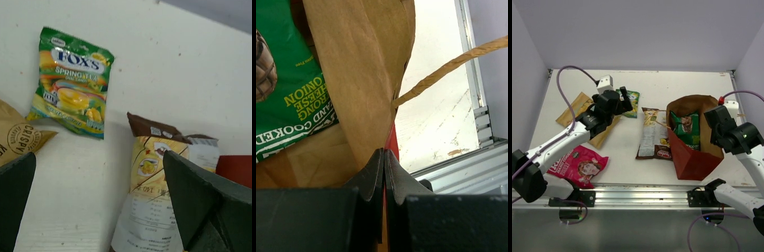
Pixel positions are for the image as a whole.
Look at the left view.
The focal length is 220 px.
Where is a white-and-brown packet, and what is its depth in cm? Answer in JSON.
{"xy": [153, 168], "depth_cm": 30.2}
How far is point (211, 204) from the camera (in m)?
0.082
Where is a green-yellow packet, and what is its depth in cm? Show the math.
Pixel: (71, 89)
Endpoints: (39, 77), (108, 88)
Span in pixels = sqrt((108 - 39)^2 + (88 - 77)^2) = 70 px
Real span ≈ 11.9 cm
Depth = focal length * real span / span in pixels = 220 * 11.9 / 70 = 37.4 cm
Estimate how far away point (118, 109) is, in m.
0.407
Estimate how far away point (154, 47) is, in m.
0.476
